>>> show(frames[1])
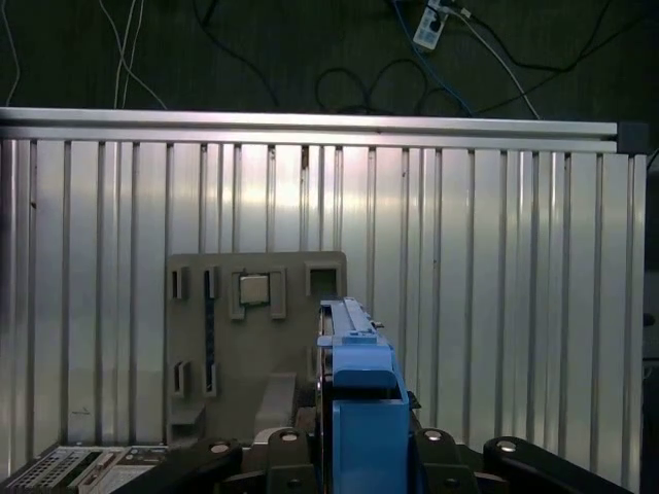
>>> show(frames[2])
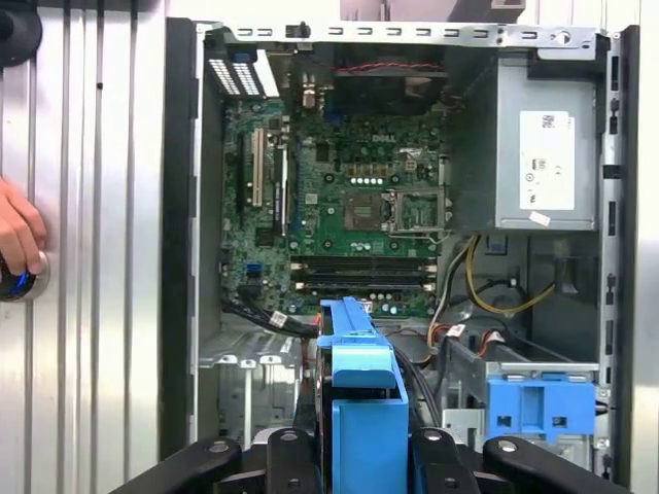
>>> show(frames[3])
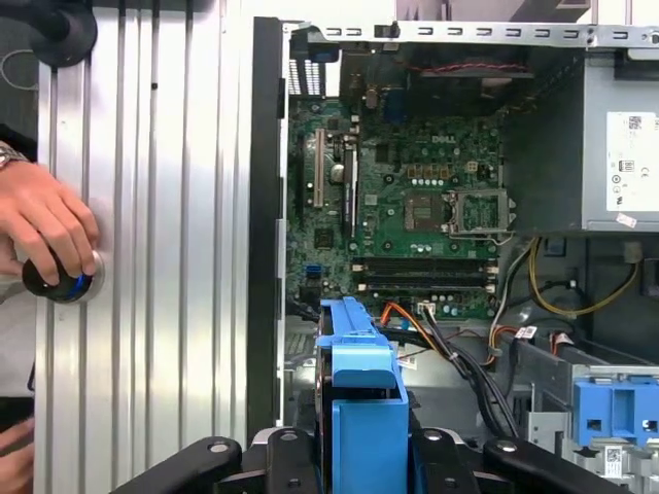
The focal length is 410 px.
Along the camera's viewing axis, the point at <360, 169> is 0.46 m out.
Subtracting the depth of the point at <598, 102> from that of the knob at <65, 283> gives 0.12 m.
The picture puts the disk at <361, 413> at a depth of 0.11 m.
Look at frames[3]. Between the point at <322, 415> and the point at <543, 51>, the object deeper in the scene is the point at <543, 51>.
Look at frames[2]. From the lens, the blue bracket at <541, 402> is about 0.31 m away.
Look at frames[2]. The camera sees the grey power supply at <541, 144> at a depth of 0.32 m.
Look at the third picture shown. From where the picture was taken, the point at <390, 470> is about 0.11 m away.
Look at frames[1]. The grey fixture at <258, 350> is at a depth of 0.48 m.
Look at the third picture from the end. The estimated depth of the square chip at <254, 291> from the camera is 0.47 m.
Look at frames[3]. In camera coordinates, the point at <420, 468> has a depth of 0.10 m.
